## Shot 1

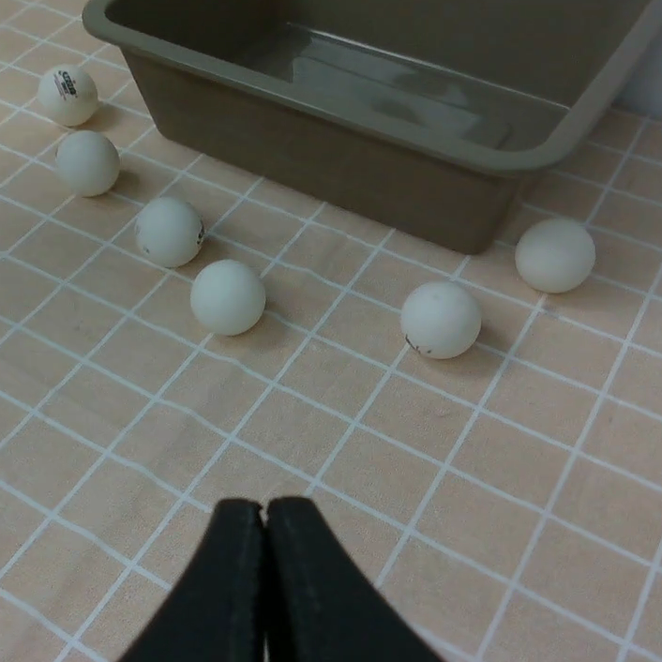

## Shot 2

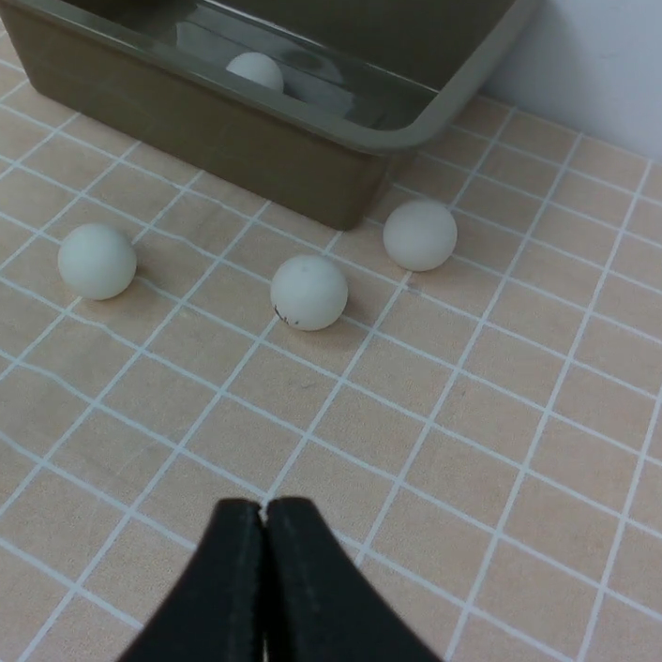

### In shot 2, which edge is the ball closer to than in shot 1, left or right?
left

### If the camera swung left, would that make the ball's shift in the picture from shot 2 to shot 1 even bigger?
yes

